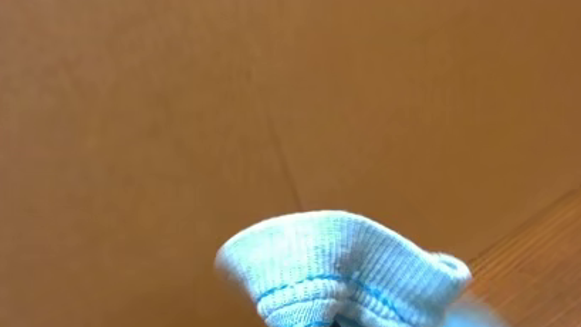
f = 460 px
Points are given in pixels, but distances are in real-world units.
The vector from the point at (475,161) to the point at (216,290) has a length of 364 mm.
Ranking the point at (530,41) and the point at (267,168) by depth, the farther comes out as the point at (530,41).
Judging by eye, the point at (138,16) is 337 mm from the camera.
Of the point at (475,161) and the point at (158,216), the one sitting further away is the point at (475,161).
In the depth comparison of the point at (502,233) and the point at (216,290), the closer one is the point at (216,290).
